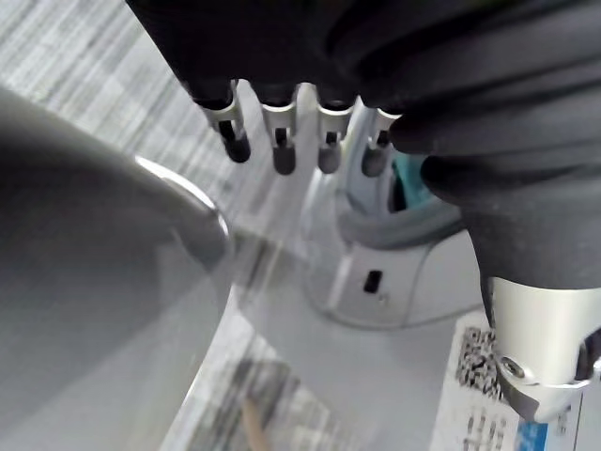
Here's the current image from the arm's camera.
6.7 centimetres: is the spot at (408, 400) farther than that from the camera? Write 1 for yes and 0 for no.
1
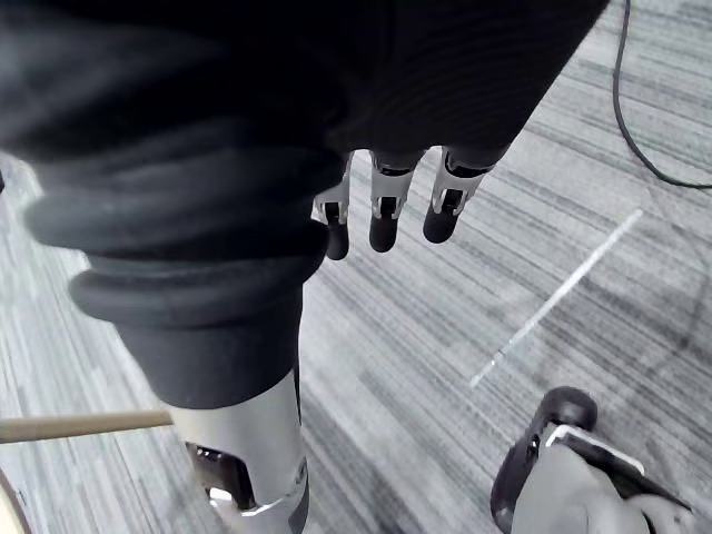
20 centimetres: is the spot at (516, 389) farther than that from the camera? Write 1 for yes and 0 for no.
1
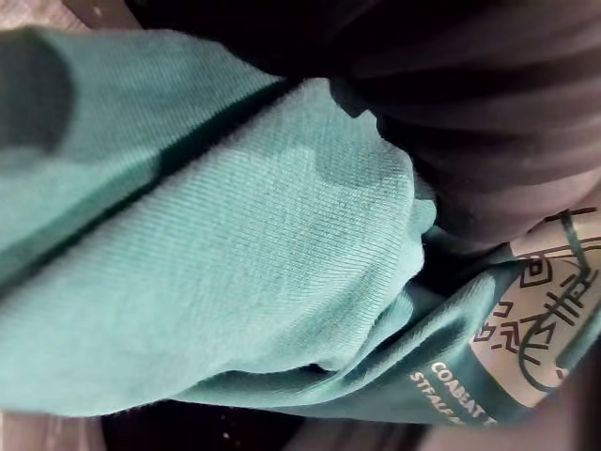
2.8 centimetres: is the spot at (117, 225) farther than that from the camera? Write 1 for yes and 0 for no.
1
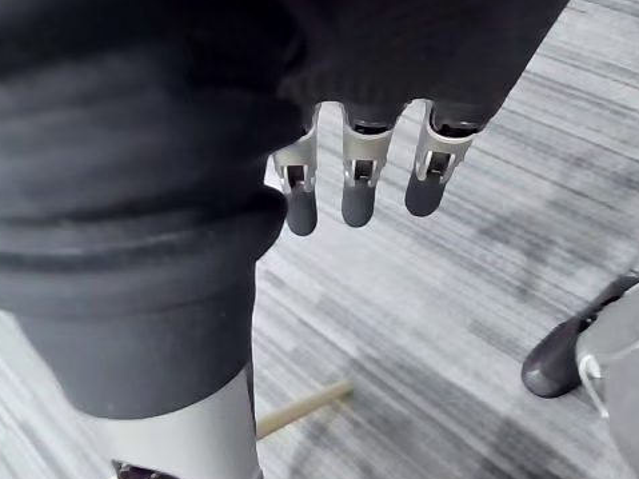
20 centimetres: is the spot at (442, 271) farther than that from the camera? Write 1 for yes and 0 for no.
1
